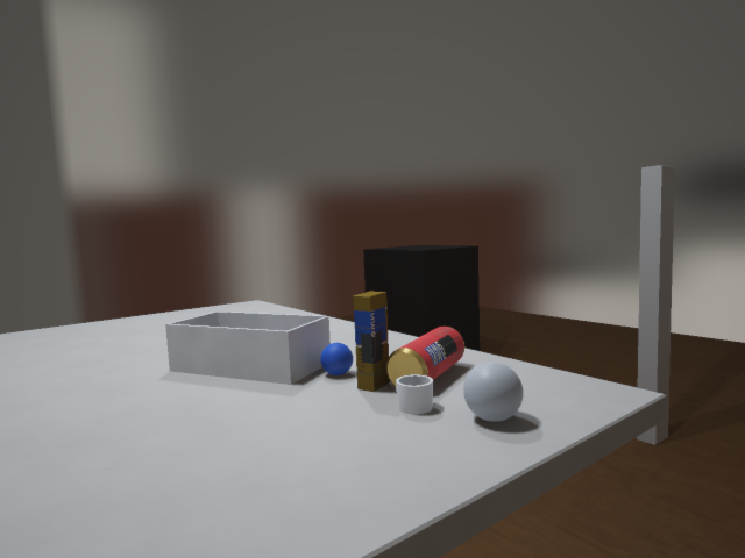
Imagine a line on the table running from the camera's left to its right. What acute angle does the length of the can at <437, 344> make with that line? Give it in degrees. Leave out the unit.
60
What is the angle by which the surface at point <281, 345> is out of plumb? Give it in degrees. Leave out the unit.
0
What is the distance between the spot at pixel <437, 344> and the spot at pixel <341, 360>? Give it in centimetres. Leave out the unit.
12
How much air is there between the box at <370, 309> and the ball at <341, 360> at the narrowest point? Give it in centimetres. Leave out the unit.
3
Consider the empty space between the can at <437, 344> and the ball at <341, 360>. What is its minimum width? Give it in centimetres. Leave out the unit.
7
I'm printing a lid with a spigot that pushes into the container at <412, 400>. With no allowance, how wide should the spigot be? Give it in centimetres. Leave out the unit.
3
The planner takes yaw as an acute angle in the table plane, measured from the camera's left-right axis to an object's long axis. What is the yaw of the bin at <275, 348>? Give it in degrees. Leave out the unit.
24
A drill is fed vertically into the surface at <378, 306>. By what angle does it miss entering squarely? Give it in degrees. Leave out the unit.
90
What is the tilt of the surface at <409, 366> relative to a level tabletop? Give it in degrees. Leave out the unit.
90
